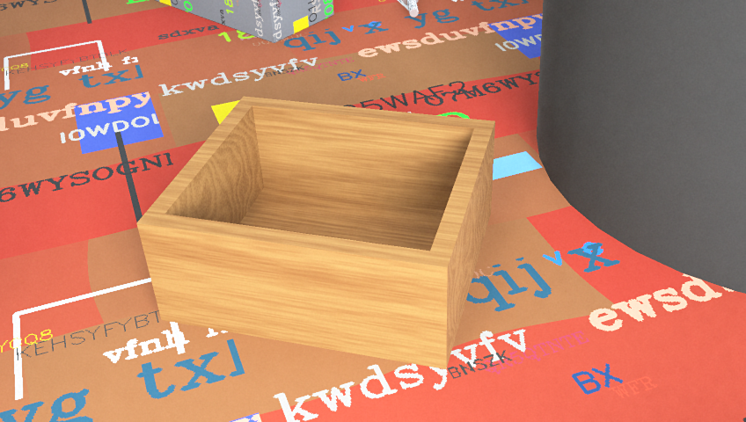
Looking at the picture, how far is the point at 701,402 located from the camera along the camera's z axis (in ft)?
0.767

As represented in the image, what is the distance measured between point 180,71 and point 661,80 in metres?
0.248

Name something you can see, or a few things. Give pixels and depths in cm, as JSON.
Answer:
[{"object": "tray", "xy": [332, 196], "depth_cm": 31.8}]

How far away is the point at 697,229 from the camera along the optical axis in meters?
0.266

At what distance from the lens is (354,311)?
0.802ft

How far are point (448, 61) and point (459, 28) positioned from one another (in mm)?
40

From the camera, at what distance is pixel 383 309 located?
0.790 ft

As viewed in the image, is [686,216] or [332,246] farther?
[686,216]

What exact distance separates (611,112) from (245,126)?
0.412 feet

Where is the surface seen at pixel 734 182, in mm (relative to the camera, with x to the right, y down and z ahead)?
(107, -8, 250)

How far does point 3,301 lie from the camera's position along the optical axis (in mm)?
281

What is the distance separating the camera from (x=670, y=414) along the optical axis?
0.231 m

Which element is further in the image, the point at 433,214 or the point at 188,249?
the point at 433,214

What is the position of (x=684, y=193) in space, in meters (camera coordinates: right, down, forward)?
(0.097, -0.005, 0.263)

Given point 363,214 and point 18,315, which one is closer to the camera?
point 18,315

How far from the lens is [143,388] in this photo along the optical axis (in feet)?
0.810

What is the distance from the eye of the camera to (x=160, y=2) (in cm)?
49.2

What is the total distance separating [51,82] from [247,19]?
0.340 feet
